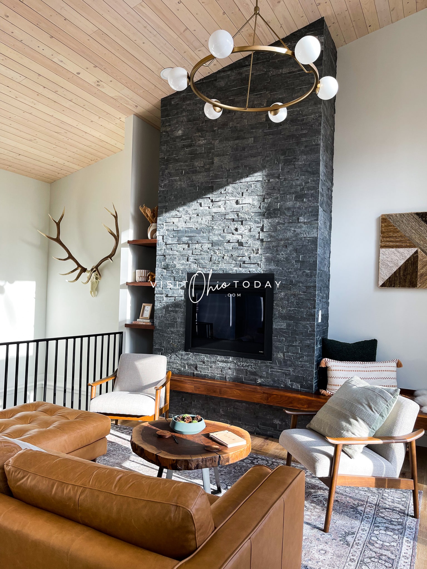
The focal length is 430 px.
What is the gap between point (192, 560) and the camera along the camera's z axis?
1116mm

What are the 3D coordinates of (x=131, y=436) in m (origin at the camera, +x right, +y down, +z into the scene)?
(-0.50, 0.93, 2.62)

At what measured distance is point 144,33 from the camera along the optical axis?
148 inches

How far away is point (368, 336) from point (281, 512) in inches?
121

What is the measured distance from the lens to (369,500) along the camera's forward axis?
9.45 feet

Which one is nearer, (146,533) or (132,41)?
(146,533)

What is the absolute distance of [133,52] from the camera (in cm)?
399

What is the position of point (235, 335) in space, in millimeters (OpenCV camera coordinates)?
(225, 516, 4301)

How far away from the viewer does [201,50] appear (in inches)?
161

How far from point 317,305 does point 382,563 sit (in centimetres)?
214

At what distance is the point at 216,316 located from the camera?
4410 millimetres

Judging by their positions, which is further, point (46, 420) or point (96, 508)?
point (46, 420)

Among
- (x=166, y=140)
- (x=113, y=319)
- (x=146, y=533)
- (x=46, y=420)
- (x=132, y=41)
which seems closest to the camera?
(x=146, y=533)

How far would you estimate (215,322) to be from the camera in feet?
14.5

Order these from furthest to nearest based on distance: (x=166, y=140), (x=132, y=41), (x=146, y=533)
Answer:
(x=166, y=140) → (x=132, y=41) → (x=146, y=533)

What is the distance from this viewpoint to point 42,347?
671cm

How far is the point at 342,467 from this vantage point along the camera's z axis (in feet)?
8.35

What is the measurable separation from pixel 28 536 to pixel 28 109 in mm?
4544

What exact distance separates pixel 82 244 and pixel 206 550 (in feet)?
18.6

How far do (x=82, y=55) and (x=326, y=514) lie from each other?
4.20m

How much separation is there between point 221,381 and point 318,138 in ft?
8.18

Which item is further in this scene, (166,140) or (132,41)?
(166,140)

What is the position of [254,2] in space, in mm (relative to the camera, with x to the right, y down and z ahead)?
(337, -2320, 3512)
